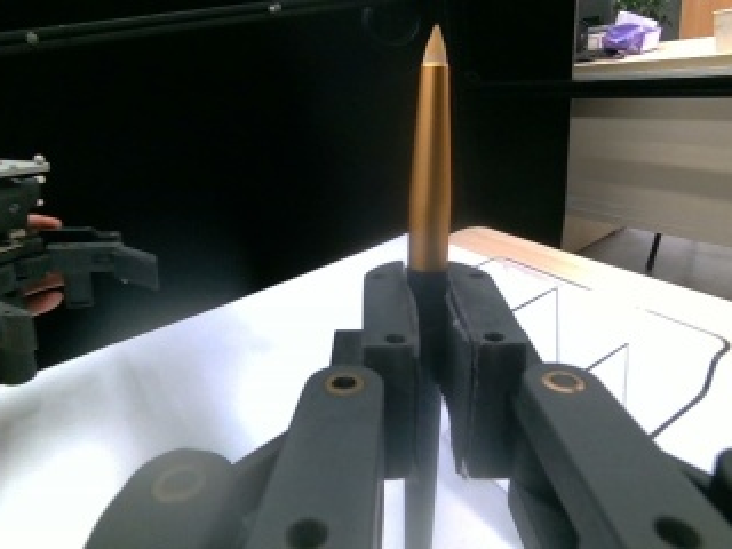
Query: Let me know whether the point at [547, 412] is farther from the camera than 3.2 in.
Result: No.
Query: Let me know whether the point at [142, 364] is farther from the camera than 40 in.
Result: No.
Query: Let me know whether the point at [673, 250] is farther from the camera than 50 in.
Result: Yes.
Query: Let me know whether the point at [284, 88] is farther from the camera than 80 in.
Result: No.
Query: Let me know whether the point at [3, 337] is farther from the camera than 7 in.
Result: Yes.
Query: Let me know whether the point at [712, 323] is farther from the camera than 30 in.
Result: No.
